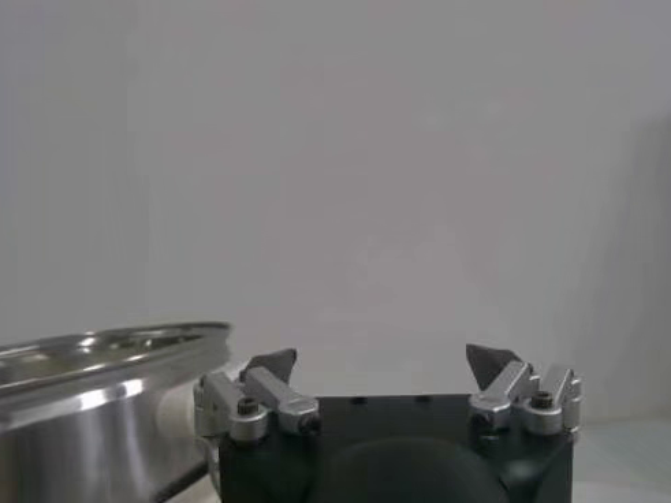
Operator: So how far away from us is the steamer seen at [55, 409] in this picture in m?
Robot: approx. 0.201 m
Operator: Estimate the camera's range to pixel [414, 291]. [m]
Robot: approx. 0.596 m
Operator: What is the range offset of pixel [437, 89] behind pixel [70, 438] in m?
Robot: approx. 0.400 m
Operator: Estimate depth: pixel [125, 425]. [m]
Robot: approx. 0.219 m
Operator: Camera distance of pixel [418, 365] in m?
Robot: approx. 0.593 m
Operator: Compute the norm of the vector from pixel [437, 89] to the steamer seen at [55, 409]. [m]
Robot: approx. 0.558 m
